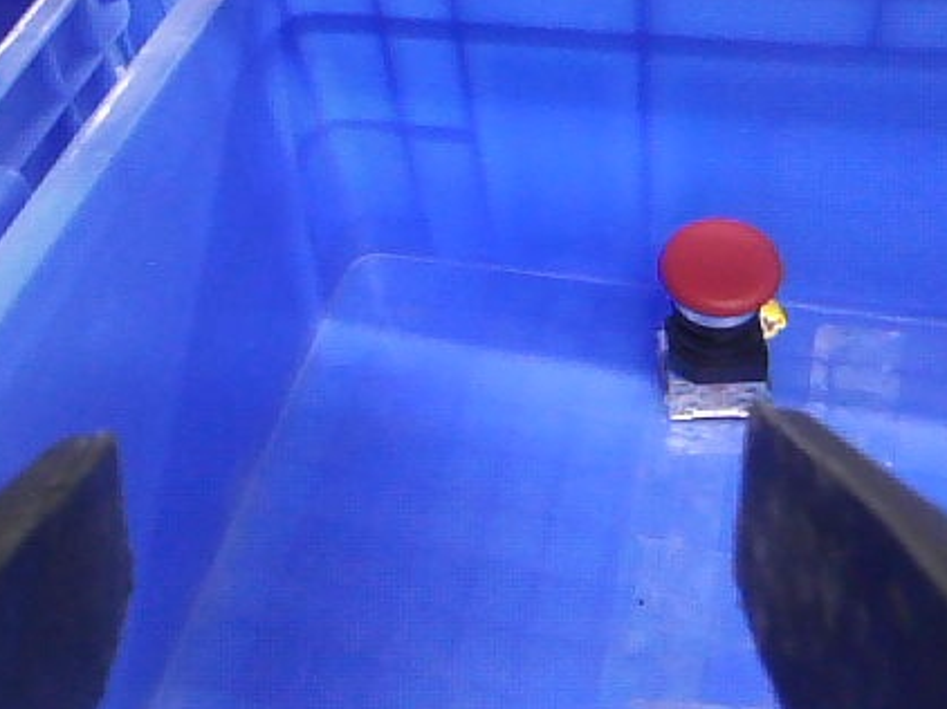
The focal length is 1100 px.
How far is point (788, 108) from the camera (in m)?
0.35
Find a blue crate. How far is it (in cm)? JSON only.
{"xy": [337, 265], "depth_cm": 45.4}
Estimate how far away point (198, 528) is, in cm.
36.8
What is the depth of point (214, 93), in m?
0.35
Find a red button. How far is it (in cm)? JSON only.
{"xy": [721, 270], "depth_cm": 34.5}
